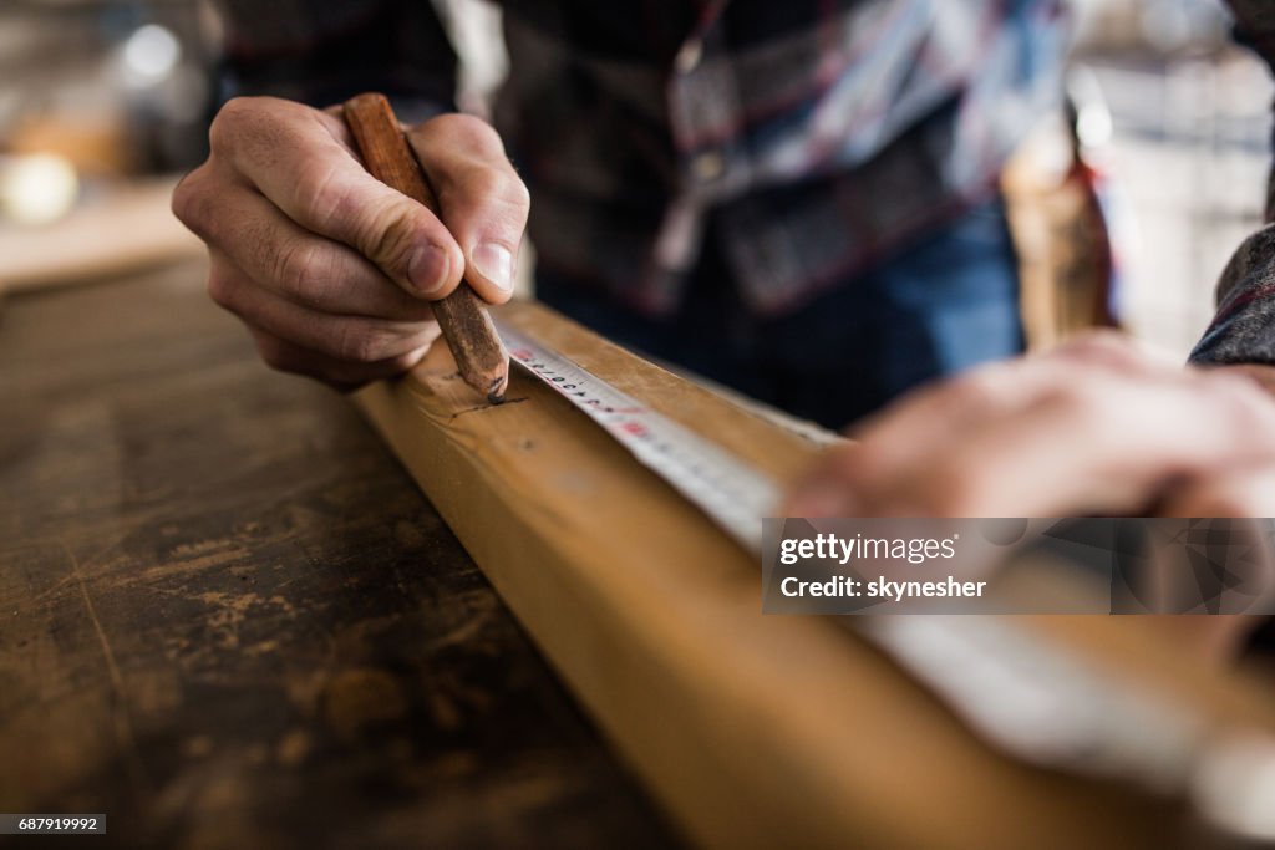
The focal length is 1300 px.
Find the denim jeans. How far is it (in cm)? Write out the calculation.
Pixel: (836, 326)
Edge pixels: (548, 304), (1015, 308)
Apparent size = sqrt((1015 - 548)**2 + (308 - 304)**2) = 467 px
Actual size ~ 25.6 cm
Depth = focal length * actual size / apparent size = 1300 * 25.6 / 467 = 71.3 cm
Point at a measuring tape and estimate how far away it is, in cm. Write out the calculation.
Pixel: (658, 442)
Edge pixels: (497, 325), (762, 517)
Apparent size = sqrt((762 - 497)**2 + (517 - 325)**2) = 327 px
Actual size ~ 8.4 cm
Depth = focal length * actual size / apparent size = 1300 * 8.4 / 327 = 33.4 cm
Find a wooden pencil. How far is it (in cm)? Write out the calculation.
Pixel: (415, 184)
Edge pixels: (361, 96), (501, 400)
Apparent size = sqrt((501 - 361)**2 + (400 - 96)**2) = 335 px
Actual size ~ 10.8 cm
Depth = focal length * actual size / apparent size = 1300 * 10.8 / 335 = 41.9 cm
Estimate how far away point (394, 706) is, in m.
0.30
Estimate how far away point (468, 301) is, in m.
0.42
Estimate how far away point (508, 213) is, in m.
0.43
